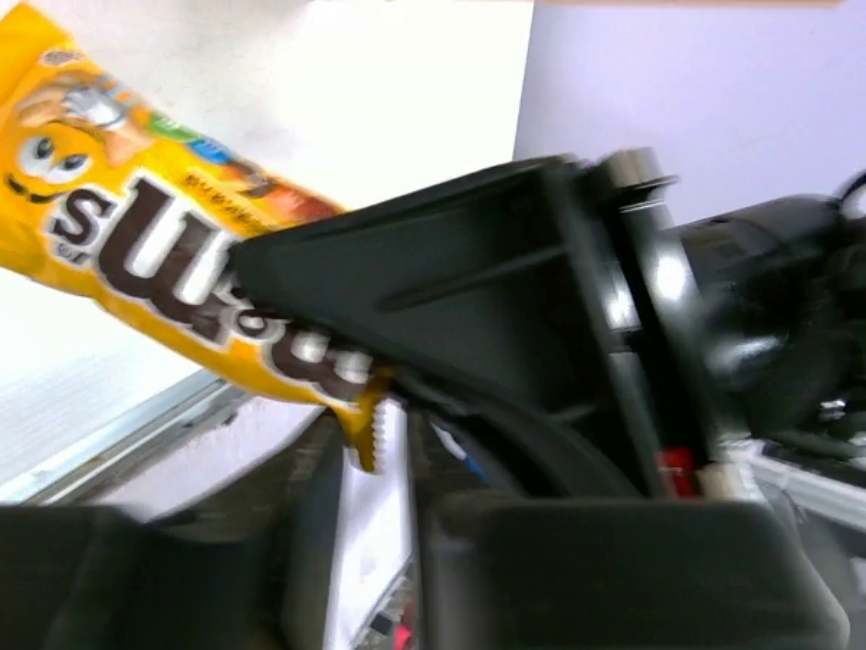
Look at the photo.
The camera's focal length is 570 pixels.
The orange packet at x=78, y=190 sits 9 centimeters from the gripper's fingertips.
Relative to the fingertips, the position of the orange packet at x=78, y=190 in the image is higher.
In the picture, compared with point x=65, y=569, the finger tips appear higher.
